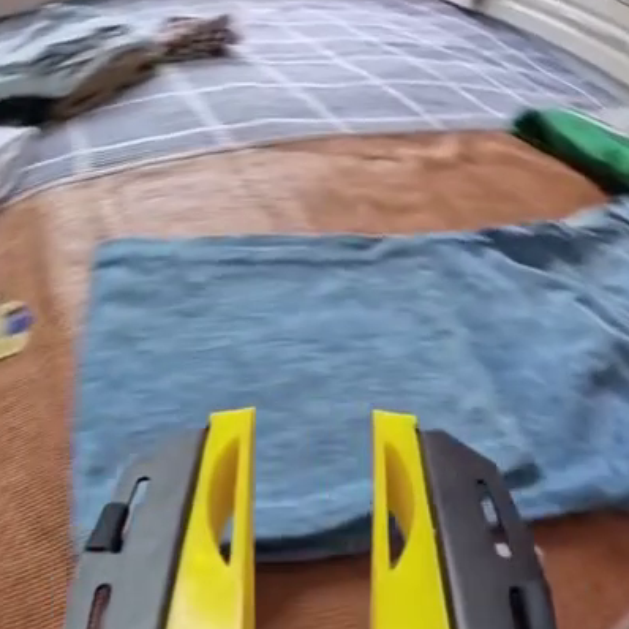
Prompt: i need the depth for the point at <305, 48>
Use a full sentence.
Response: The distance from the camera to the point at <305, 48> is 184.9 cm.

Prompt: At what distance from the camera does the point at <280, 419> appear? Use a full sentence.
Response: From the lens, the point at <280, 419> is about 52.4 cm away.

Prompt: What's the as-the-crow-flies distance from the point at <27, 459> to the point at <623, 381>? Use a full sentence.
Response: The distance from the point at <27, 459> to the point at <623, 381> is 87.1 cm.

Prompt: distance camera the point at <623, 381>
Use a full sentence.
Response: The point at <623, 381> lies at roughly 61.5 cm from the camera.

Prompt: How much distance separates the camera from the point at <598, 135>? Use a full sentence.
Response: From the viewpoint of this photo, the point at <598, 135> is 129.8 cm away.

